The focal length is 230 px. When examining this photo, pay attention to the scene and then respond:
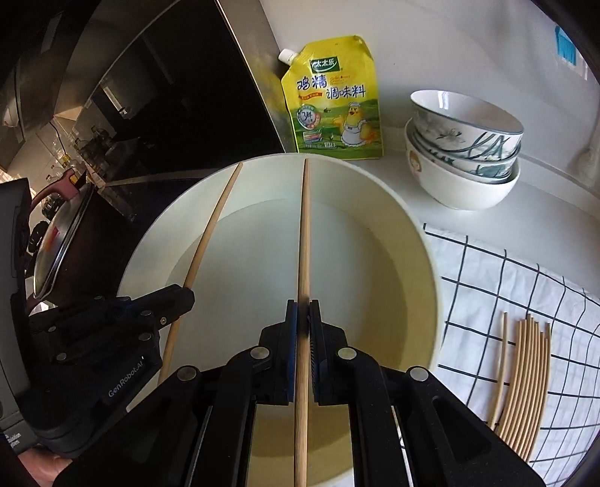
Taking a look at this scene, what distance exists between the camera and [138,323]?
9.6 cm

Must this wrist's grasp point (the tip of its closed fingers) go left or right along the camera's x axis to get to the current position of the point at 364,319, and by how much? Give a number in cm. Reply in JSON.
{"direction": "right", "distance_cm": 4.8}

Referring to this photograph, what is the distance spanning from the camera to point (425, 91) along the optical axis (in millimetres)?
170

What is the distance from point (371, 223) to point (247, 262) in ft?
0.409

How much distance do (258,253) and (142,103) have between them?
0.364 metres

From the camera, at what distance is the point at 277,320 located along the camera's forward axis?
19.0 cm

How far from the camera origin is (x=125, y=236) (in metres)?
0.259

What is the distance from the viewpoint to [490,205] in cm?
16.9

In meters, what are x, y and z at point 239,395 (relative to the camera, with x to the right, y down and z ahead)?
(-0.018, 0.040, 0.055)

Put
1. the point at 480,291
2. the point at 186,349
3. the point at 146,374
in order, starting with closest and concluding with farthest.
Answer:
the point at 146,374
the point at 480,291
the point at 186,349

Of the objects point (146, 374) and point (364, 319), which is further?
point (364, 319)

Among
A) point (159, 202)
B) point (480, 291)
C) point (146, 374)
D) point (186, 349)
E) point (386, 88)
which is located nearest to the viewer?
point (146, 374)

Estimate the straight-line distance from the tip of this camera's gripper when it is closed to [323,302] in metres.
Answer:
0.061

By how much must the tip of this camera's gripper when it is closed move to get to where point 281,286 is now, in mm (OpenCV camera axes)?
(-20, -9, 75)

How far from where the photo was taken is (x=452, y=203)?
19.3cm

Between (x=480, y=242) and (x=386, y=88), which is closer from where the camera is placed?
(x=480, y=242)

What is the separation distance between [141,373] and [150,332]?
0.025m

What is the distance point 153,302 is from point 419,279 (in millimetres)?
174

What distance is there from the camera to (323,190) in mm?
221

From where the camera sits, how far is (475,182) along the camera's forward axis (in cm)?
14.8

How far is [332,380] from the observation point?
6.9cm

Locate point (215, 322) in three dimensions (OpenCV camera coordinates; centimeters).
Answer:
(-8.3, 6.4, 20.4)

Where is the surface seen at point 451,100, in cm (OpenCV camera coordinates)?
(16.0, -16.6, 16.6)

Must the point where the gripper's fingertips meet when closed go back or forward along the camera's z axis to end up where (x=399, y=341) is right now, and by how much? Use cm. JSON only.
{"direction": "forward", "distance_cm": 2.7}

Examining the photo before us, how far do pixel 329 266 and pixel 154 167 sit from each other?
49.5 centimetres

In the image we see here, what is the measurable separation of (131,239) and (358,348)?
1.069 feet
